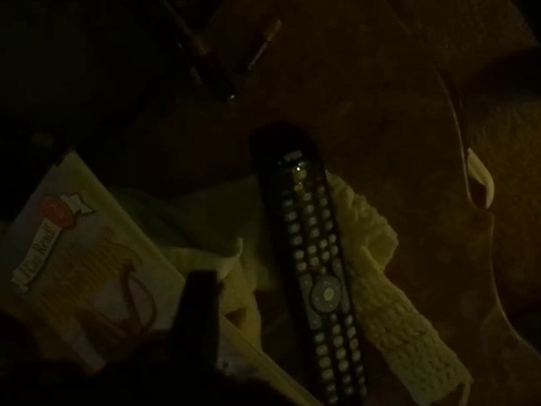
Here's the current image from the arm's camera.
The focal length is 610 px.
The estimated depth of the surface at (25,110) from the camera is 44.9 cm.
Measured point to point, the surface at (238,7) and the surface at (123,199) are 15.7 cm apart.
The surface at (123,199) sits 44.0 cm from the camera.
The surface at (295,53) has a depth from the camera of 42.5 cm.
Measured from the camera, the surface at (488,276) is 43.6 cm away.
The Euclidean distance from the surface at (295,53) to the surface at (243,190) measures 10.1 cm.
The distance between the lens and the surface at (243,190) is 42.8 cm.
